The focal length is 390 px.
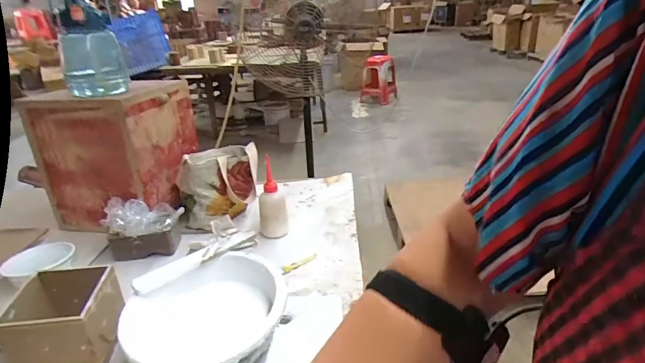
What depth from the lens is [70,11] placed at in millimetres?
726

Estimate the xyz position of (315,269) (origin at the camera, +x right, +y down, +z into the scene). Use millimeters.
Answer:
(-13, 166, 735)

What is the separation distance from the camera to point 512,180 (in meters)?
0.205

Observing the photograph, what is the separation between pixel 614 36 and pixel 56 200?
3.354 ft

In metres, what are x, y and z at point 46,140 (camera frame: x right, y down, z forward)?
(-0.573, -0.085, 0.811)

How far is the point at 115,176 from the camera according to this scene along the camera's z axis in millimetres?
823

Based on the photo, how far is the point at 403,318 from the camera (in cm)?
26.3

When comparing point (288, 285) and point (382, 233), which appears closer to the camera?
point (288, 285)

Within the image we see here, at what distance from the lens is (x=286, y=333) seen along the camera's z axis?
0.586 metres

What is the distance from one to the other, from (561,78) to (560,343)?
0.431ft

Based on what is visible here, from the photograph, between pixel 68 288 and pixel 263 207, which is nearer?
pixel 68 288

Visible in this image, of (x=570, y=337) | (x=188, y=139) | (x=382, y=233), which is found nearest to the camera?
(x=570, y=337)

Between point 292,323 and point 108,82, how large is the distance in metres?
0.621

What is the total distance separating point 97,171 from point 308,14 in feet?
2.931

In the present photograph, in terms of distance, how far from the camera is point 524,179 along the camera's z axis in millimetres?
199

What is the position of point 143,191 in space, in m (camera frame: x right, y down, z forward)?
(-0.379, 0.021, 0.825)

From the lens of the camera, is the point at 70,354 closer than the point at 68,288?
Yes

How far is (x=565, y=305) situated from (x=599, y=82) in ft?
0.370

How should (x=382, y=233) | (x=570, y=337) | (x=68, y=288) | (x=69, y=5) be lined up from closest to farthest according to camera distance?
(x=570, y=337)
(x=68, y=288)
(x=69, y=5)
(x=382, y=233)

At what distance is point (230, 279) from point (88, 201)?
45.7 cm

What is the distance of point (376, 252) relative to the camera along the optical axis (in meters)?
1.869

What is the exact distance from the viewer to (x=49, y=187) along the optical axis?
2.908 ft

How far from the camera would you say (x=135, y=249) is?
2.622 ft
